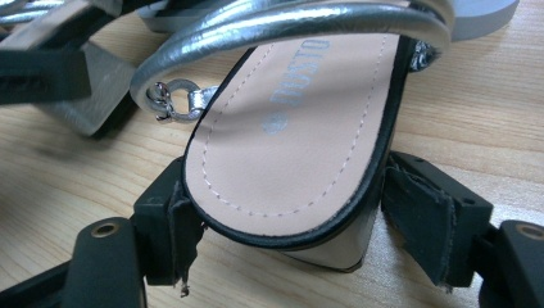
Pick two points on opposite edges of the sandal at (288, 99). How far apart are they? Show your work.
Physical size ≈ 5.4 cm
Endpoints: (160, 48), (390, 140)
Size in pixels = √((390 - 160)² + (140 - 48)²) = 248 px
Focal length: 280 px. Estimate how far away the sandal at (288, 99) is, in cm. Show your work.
Depth = focal length × physical size / size in pixels = 280 × 5.4 / 248 = 6.1 cm
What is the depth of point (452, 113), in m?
0.12
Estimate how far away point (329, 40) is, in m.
0.08
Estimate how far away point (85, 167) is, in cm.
16.5
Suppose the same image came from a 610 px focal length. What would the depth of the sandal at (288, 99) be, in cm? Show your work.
Depth = focal length × physical size / size in pixels = 610 × 5.4 / 248 = 13.3 cm
